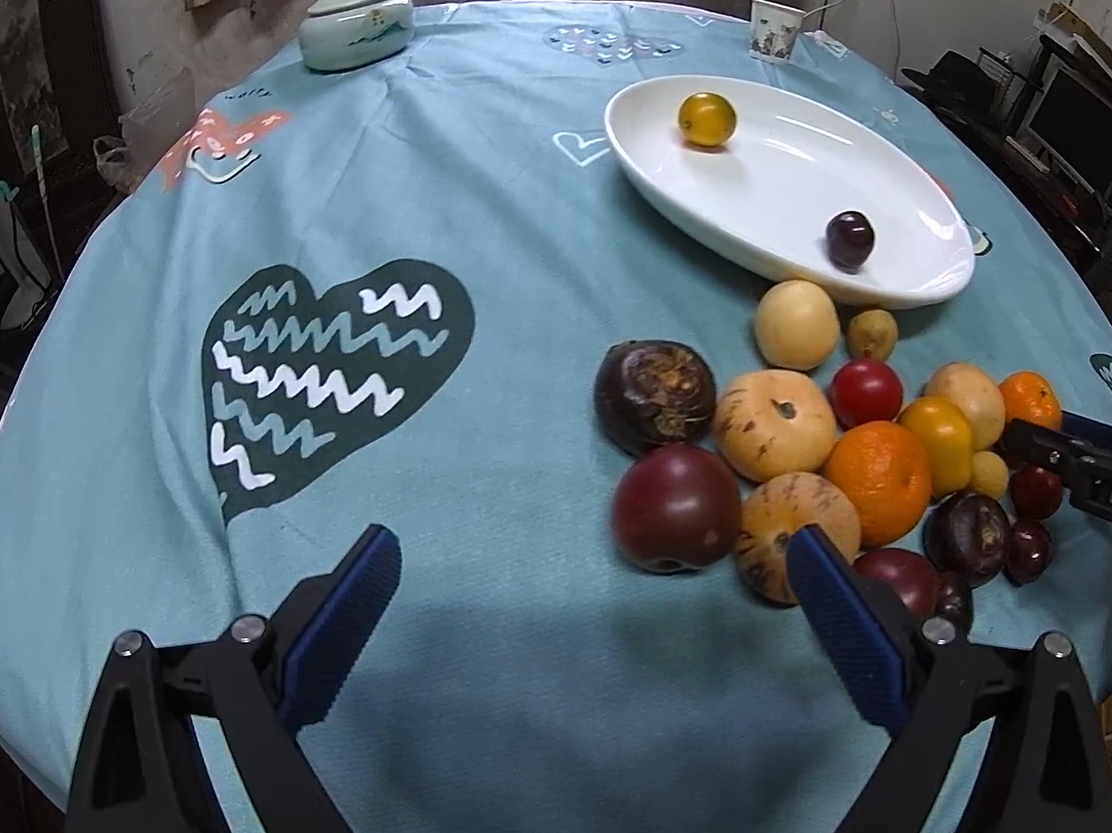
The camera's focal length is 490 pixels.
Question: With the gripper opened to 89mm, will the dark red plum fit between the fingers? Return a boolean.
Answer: true

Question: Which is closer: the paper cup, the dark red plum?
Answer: the dark red plum

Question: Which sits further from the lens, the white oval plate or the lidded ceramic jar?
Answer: the lidded ceramic jar

